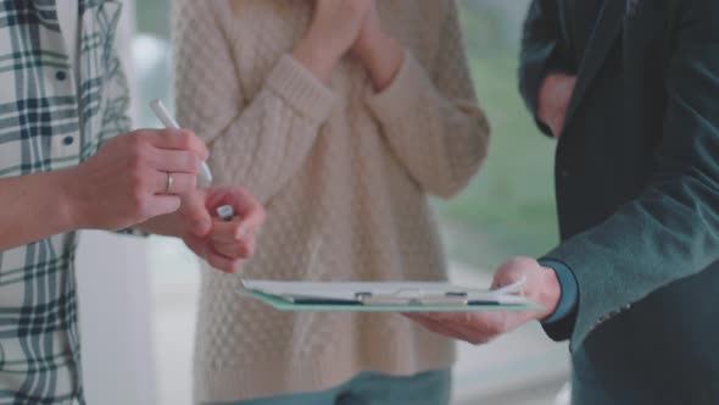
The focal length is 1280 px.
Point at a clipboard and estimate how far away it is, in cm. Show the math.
Position in the image: (384, 297)
Endpoints: (238, 292), (540, 306)
Size in pixels = √((540 − 238)² + (306 − 292)²) = 302 px
True size ≈ 28.6 cm
Depth = focal length × true size ÷ size in pixels = 1280 × 28.6 ÷ 302 = 121.2 cm
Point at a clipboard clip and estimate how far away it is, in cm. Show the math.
Position in the image: (413, 298)
Endpoints: (355, 298), (468, 299)
Size in pixels = √((468 − 355)² + (299 − 298)²) = 113 px
True size ≈ 10.7 cm
Depth = focal length × true size ÷ size in pixels = 1280 × 10.7 ÷ 113 = 121.2 cm
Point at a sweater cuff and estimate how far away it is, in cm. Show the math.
Position in the image: (301, 89)
Endpoints: (274, 67), (329, 114)
Size in pixels = √((329 − 274)² + (114 − 67)²) = 72 px
True size ≈ 9.2 cm
Depth = focal length × true size ÷ size in pixels = 1280 × 9.2 ÷ 72 = 163.6 cm
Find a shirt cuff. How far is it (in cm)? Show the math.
Position in the image: (566, 290)
Endpoints: (559, 261), (564, 317)
Size in pixels = √((564 − 559)² + (317 − 261)²) = 56 px
True size ≈ 5.8 cm
Depth = focal length × true size ÷ size in pixels = 1280 × 5.8 ÷ 56 = 132.6 cm
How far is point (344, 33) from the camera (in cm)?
164.7
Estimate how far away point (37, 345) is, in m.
1.42
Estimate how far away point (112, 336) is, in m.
2.03
